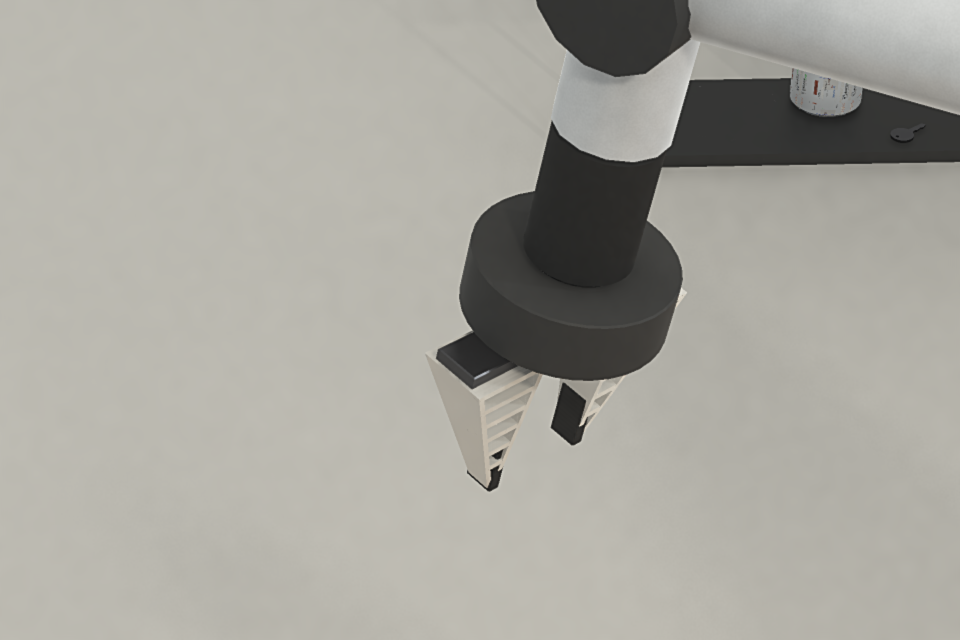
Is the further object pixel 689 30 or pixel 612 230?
pixel 612 230

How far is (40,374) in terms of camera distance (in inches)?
93.08

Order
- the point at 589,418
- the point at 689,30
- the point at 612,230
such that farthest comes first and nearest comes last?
the point at 589,418
the point at 612,230
the point at 689,30

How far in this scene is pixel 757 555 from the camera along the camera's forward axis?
2.14 metres

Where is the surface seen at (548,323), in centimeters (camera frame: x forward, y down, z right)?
(83.4, 0.1, 2.5)

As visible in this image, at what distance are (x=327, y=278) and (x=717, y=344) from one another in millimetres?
437

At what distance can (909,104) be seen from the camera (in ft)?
9.01

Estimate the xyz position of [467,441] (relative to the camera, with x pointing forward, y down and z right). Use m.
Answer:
(0.890, 0.048, -0.005)

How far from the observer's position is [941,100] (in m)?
0.70

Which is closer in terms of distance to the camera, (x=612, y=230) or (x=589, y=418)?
(x=612, y=230)

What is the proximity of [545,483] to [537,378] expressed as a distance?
1366mm

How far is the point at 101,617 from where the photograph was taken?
2.08 meters

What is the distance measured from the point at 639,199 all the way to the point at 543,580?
1.32 m

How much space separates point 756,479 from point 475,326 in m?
1.41

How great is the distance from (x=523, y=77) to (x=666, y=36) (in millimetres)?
2091

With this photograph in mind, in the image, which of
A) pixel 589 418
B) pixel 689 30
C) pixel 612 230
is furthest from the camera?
pixel 589 418

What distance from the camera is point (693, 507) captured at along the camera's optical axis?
219.7 centimetres

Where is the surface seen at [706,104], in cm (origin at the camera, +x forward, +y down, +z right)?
(274.8, -26.2, 27.5)

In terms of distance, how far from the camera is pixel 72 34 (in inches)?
114.92

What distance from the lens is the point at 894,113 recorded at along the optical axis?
2731 millimetres

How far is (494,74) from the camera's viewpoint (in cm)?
283.7

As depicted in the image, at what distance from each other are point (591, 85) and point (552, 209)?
0.06m

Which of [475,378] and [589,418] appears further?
[589,418]
